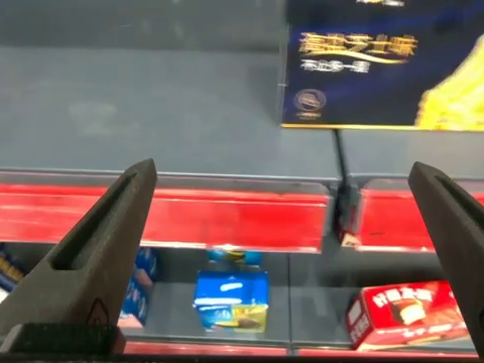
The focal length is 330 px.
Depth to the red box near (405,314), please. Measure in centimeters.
44.3 centimeters
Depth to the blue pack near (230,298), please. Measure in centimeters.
43.3 centimeters
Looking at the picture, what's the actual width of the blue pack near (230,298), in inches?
3.8 inches
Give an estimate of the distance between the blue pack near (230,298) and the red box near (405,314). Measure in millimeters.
237 millimeters
